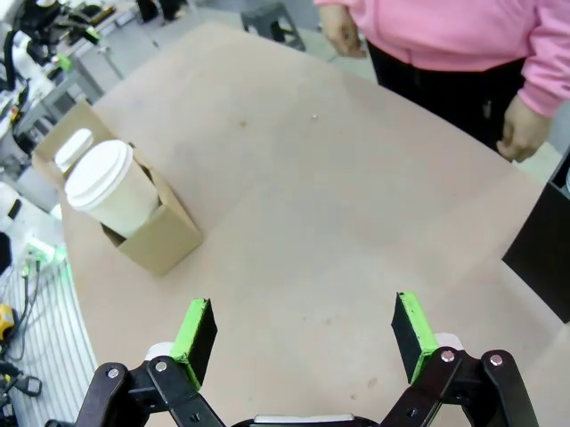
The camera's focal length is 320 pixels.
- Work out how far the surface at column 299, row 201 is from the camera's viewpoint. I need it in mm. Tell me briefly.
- That's 414 mm.
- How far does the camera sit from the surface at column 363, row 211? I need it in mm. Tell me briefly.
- Close to 380 mm.
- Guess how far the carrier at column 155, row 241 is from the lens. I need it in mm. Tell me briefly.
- 374 mm.
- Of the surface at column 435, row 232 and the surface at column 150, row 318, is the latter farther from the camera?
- Yes.
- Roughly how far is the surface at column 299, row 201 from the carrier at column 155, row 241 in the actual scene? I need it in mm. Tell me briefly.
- Somewhere around 188 mm.
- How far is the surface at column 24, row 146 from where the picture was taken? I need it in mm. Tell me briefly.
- 1665 mm from the camera.
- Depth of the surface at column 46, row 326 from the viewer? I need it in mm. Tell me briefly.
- About 623 mm.
